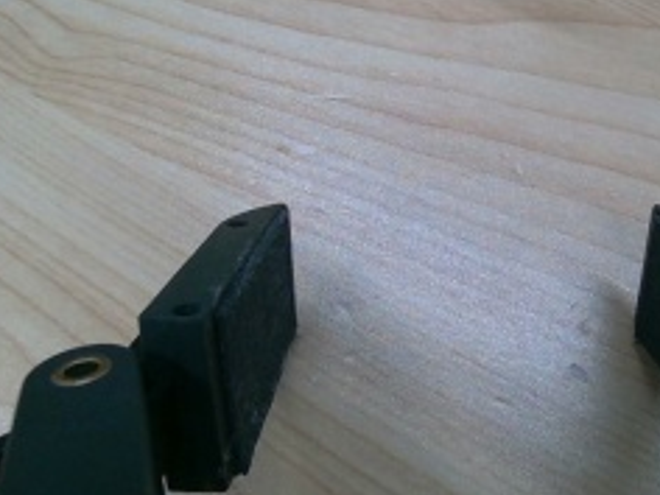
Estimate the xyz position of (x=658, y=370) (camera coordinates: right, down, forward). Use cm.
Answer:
(5.6, 2.1, 9.7)

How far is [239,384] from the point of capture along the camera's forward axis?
7.2 centimetres

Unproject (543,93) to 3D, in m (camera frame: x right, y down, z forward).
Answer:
(0.047, -0.034, 0.126)

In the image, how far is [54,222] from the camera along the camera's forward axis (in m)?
0.125

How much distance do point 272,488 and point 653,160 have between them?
0.094 m

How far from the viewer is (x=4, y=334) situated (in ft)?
0.378

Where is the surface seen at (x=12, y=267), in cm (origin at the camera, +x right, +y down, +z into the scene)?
(-5.8, 0.4, 12.1)

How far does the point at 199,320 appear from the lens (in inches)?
2.58

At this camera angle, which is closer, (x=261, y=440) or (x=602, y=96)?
(x=261, y=440)

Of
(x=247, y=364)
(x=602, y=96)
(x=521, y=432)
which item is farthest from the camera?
(x=602, y=96)

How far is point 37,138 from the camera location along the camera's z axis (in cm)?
13.5

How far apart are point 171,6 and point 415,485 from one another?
12.2cm

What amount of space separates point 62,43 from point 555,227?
0.391 ft

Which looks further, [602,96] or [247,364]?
[602,96]

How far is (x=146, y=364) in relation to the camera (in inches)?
2.71

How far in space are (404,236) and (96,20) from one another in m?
0.094

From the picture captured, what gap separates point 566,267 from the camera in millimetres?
107

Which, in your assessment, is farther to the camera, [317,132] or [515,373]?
[317,132]

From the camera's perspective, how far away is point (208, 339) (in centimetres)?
6.6

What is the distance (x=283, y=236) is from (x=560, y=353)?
5.1 centimetres

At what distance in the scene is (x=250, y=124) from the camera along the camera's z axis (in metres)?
0.130

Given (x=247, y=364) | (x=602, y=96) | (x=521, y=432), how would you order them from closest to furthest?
(x=247, y=364)
(x=521, y=432)
(x=602, y=96)

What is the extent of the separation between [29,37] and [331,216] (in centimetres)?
8.9
